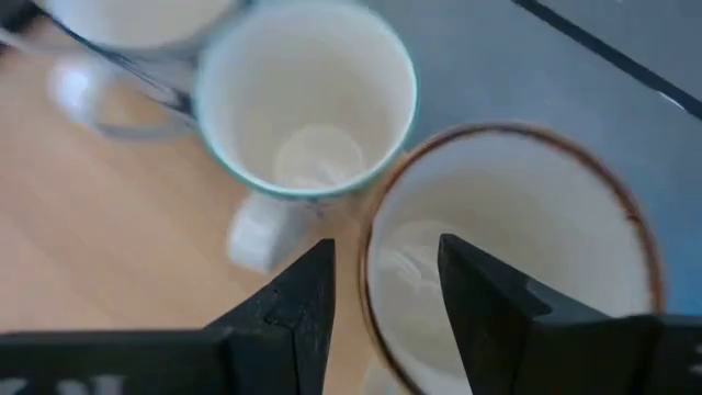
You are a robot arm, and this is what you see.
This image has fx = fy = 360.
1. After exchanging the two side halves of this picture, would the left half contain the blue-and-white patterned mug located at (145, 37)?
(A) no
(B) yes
A
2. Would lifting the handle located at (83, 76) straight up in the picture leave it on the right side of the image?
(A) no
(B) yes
A
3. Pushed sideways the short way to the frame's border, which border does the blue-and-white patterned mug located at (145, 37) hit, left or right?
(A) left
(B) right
A
